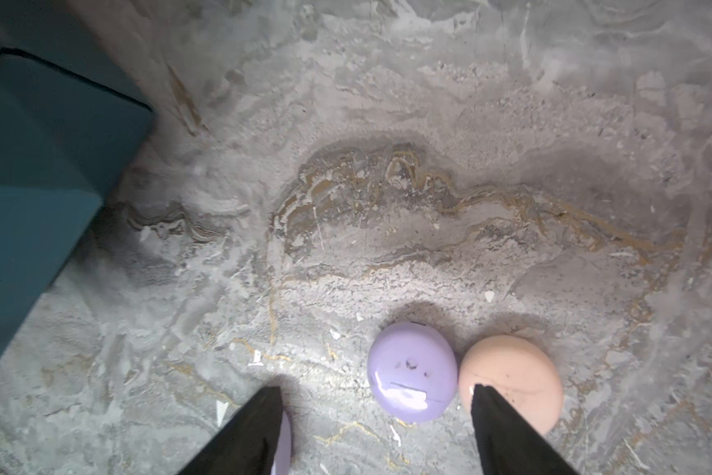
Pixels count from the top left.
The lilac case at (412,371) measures 4.9 centimetres across.
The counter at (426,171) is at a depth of 15.9 centimetres.
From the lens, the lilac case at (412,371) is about 14.4 centimetres away.
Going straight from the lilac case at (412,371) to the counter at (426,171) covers 10.3 centimetres.
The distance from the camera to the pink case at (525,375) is 13.3 centimetres.
